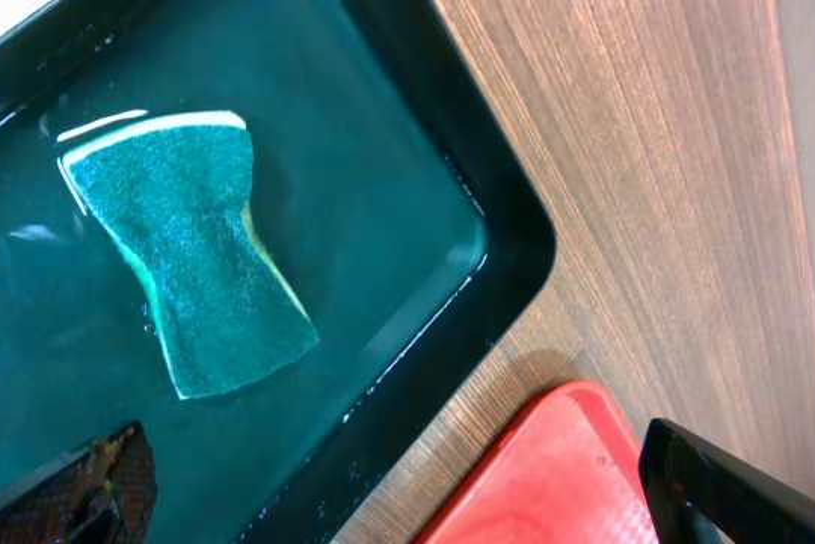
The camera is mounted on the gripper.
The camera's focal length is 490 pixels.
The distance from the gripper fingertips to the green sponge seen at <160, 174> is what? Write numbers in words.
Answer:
eleven centimetres
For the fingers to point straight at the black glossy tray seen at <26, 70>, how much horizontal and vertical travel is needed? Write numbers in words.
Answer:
ten centimetres left, six centimetres up
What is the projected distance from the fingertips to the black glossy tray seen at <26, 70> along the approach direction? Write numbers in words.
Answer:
eight centimetres
